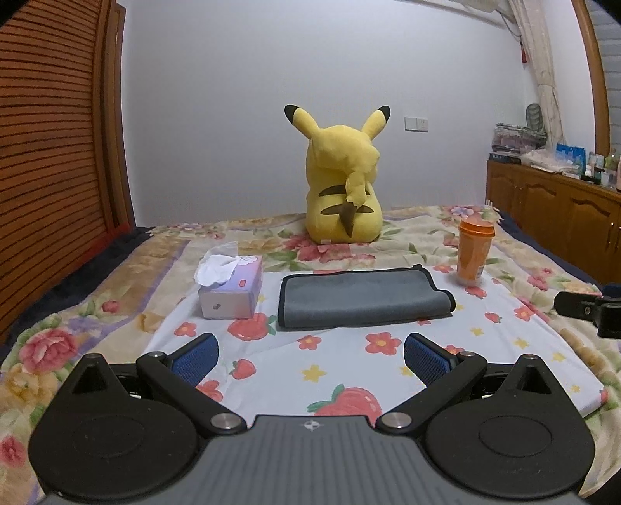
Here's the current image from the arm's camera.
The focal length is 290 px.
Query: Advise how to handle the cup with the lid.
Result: Keep it upright and grip gently.
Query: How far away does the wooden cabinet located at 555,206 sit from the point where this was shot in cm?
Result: 112.7 cm
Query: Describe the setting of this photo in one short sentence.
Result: It is a bedroom, with objects laid out on a bed.
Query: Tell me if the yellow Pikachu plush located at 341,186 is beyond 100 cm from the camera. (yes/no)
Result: no
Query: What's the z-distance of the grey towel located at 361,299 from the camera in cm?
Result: 49.2 cm
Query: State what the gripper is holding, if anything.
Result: Nothing; it is empty.
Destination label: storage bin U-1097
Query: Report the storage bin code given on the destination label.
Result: U-1097
